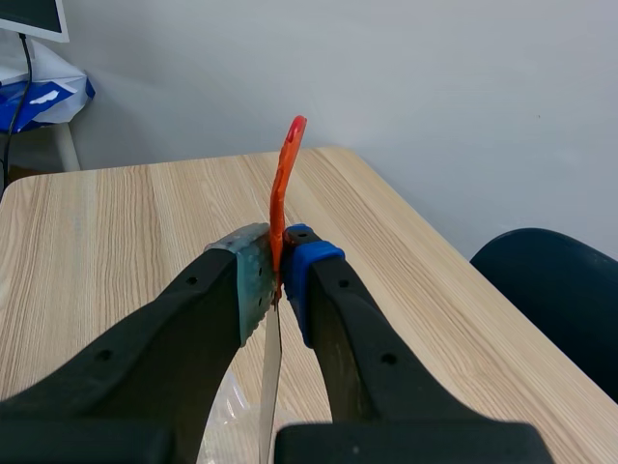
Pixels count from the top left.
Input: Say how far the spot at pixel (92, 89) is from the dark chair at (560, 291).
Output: about 93.5cm
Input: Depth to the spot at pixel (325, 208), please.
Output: about 60.6cm
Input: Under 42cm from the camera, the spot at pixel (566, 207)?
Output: nope
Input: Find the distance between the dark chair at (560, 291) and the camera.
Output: about 47.0cm
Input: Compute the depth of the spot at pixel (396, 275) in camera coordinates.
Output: about 50.4cm
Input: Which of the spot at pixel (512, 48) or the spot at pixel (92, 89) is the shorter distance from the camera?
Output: the spot at pixel (512, 48)
